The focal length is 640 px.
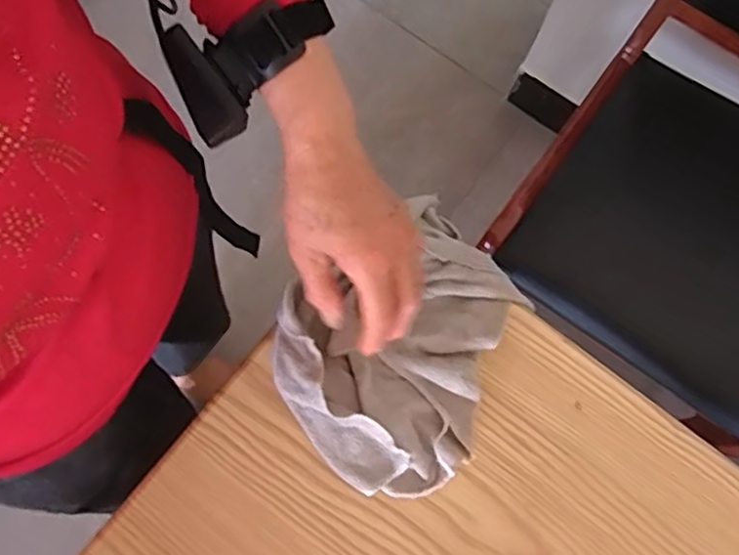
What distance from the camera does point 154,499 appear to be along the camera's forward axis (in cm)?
46.9

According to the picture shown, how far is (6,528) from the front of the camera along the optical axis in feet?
3.685

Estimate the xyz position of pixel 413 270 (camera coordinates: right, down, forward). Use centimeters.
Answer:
(2.8, -0.5, 41.8)

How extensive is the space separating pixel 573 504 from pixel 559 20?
3.119ft

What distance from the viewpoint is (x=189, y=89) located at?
0.392 m

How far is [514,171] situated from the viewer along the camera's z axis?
1.240 m

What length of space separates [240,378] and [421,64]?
1.039 metres

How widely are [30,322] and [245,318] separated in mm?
872

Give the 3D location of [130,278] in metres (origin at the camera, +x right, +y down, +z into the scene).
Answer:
(-0.146, 0.001, 0.388)

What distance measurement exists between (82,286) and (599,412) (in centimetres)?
38.6

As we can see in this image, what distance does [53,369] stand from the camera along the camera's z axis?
358mm

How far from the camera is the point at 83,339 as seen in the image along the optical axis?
367 mm

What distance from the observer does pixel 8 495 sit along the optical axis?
1.576 feet

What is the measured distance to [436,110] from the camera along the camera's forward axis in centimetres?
130.4

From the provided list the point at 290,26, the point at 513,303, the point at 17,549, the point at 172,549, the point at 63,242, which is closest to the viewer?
the point at 63,242

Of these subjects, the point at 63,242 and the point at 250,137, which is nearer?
the point at 63,242

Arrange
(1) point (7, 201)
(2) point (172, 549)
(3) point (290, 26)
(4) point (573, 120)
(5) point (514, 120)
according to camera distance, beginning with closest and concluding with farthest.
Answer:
(1) point (7, 201)
(3) point (290, 26)
(2) point (172, 549)
(4) point (573, 120)
(5) point (514, 120)

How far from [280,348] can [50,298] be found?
197 millimetres

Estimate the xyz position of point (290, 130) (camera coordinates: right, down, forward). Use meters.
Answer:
(-0.047, -0.088, 0.384)

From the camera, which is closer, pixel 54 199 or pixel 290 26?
pixel 54 199

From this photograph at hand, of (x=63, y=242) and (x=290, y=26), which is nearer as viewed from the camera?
(x=63, y=242)

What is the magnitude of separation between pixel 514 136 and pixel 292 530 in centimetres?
102.1

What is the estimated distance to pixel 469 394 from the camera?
489 mm
